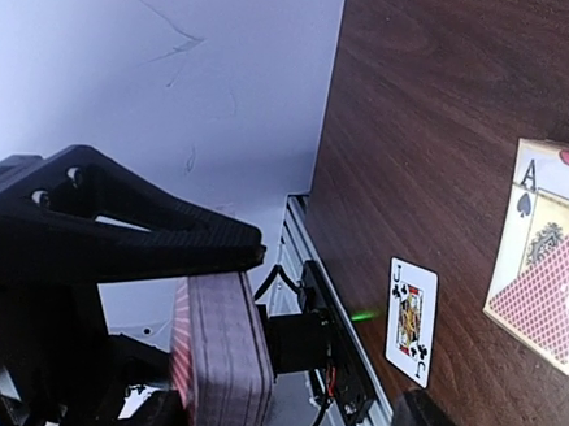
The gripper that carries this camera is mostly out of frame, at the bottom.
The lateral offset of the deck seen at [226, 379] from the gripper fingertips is 0.013 m to the left.
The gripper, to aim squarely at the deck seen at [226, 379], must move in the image up.
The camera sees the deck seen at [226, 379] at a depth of 0.081 m.
